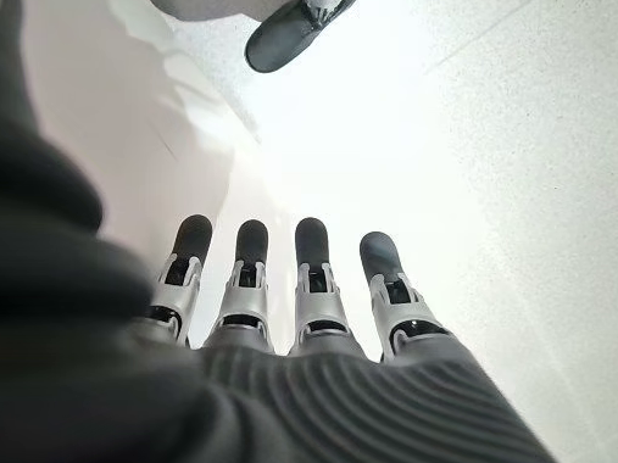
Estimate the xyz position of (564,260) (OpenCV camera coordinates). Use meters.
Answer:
(0.445, 0.051, 0.715)

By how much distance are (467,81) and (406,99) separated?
3.47 inches

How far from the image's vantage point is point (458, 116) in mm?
594

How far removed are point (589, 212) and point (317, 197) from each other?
1.497 ft

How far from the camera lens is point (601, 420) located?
87.0cm

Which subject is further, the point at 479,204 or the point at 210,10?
the point at 479,204

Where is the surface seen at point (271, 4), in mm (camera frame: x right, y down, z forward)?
(-52, -311, 496)

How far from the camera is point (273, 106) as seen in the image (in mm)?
549

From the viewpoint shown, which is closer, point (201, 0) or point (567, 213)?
point (201, 0)

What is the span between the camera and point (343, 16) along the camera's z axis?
0.52 m

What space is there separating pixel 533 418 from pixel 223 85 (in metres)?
0.92

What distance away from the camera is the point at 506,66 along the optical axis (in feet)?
1.89

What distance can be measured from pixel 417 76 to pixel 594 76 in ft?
0.85

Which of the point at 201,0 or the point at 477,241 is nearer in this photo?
the point at 201,0

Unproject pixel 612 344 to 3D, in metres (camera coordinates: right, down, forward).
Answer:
(0.588, 0.222, 0.799)

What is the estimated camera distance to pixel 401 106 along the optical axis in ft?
1.89

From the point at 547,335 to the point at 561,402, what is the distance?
182 mm

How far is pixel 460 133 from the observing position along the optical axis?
1.987 ft

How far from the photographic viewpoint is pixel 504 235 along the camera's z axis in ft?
2.24

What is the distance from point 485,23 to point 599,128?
25.2cm

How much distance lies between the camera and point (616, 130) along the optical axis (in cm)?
63.6
